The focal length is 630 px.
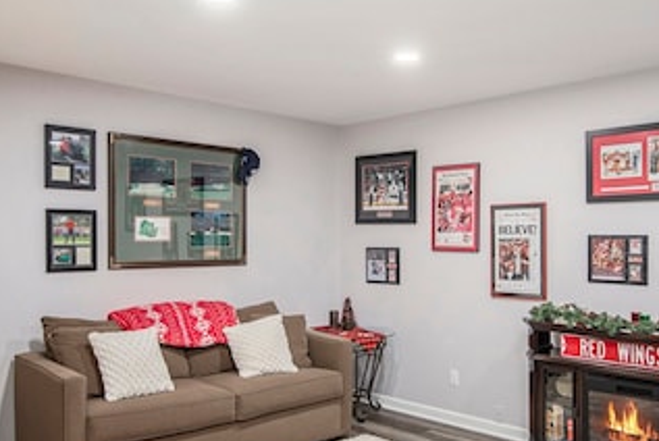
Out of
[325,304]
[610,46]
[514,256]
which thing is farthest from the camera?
[325,304]

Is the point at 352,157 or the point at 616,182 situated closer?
the point at 616,182

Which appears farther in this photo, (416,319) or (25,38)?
(416,319)

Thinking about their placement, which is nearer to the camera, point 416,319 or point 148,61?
point 148,61

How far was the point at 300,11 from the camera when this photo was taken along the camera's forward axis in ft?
10.00

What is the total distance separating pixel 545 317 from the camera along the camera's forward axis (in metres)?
3.90

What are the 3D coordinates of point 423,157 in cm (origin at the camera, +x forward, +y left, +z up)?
(521, -80, 53)

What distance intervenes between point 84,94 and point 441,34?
249cm

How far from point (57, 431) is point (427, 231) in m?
3.04

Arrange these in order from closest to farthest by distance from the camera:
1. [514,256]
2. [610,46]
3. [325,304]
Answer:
[610,46] < [514,256] < [325,304]

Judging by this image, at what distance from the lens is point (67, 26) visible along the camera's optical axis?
333cm

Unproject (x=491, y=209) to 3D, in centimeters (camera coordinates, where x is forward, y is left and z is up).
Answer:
(469, -125, 9)

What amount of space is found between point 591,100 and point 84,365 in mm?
3627

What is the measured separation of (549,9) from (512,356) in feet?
8.49

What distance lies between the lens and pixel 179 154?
481 centimetres

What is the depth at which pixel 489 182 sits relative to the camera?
4718 mm

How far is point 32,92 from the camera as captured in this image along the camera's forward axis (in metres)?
4.17

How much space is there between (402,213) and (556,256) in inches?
57.3

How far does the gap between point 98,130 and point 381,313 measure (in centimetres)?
272

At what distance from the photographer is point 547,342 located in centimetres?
395

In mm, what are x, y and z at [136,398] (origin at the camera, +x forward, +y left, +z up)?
(3646, 1094, -1019)

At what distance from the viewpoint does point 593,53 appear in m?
3.54

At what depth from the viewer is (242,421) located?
3.92 meters
